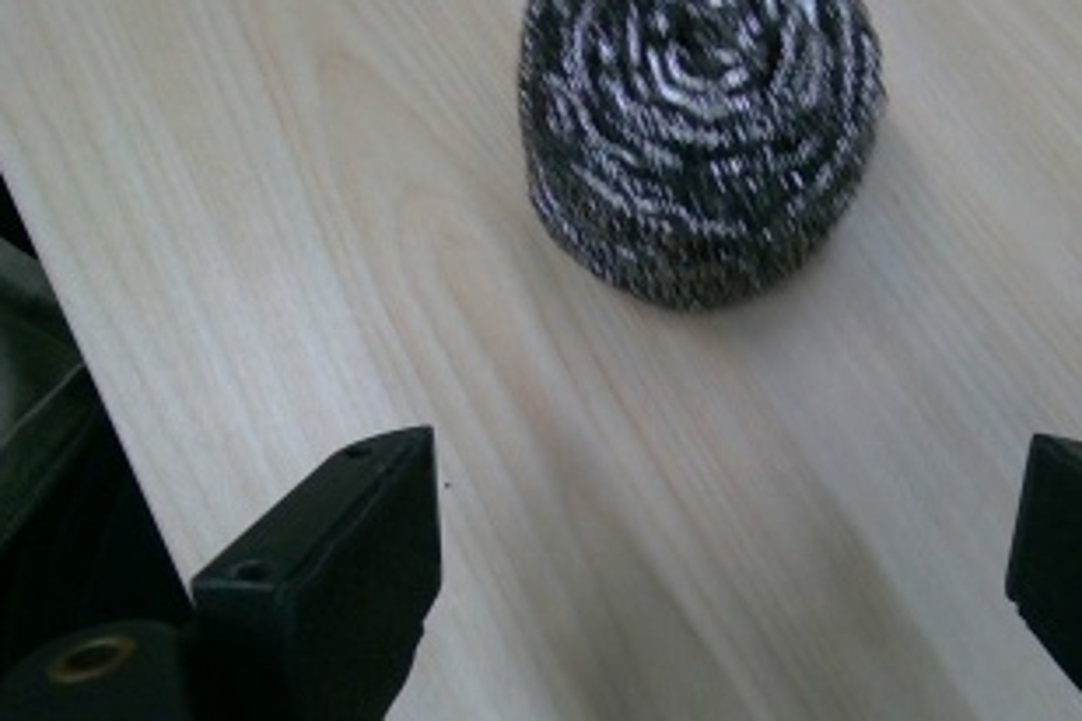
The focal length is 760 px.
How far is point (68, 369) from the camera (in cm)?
24.8
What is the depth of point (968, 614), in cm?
13.1
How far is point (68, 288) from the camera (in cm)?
14.7
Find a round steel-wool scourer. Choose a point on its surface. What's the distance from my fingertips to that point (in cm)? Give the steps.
Where the fingertips would meet: pixel (710, 456), depth ~ 11.2 cm
Round steel-wool scourer: pixel (698, 96), depth ~ 11.1 cm
Ahead = object depth - fingertip depth = 11.1 - 11.2 = -0.1 cm
Right of the fingertips ~ -0.2 cm
Down from the fingertips ~ -5.3 cm
Distance = sqrt(ahead**2 + right**2 + down**2) = sqrt((-0.1)**2 + (-0.2)**2 + (-5.3)**2) = 5.3 cm
